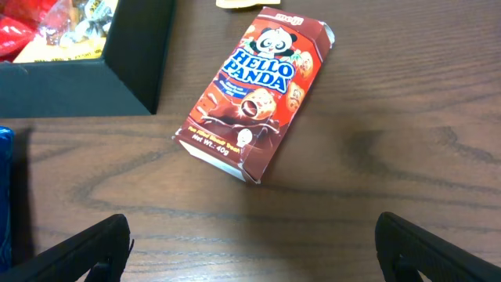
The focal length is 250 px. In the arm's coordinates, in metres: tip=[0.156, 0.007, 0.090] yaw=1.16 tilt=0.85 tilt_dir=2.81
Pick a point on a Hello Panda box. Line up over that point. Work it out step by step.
Hello Panda box: at (230, 133)
Where the gripper would land: (260, 243)
Error right in the picture ≈ -0.017 m
Error up in the picture ≈ 0.070 m
Picture right, in the arm's axes = (cos(yaw), sin(yaw)) = (cos(1.16), sin(1.16)) = (0.399, 0.917)
Picture up, in the arm's axes = (-sin(yaw), cos(yaw)) = (-0.917, 0.399)
Move = error right × picture right + error up × picture up = -0.017 × (0.399, 0.917) + 0.070 × (-0.917, 0.399) = (-0.071, 0.012) m
New position = tip + move = (0.156, 0.007) + (-0.071, 0.012) = (0.085, 0.019) m
Distance to move = √((-0.071)² + 0.012²) = 0.072 m
Lined up already (within 0.02 m)? 0.072 ≥ 0.02, so no
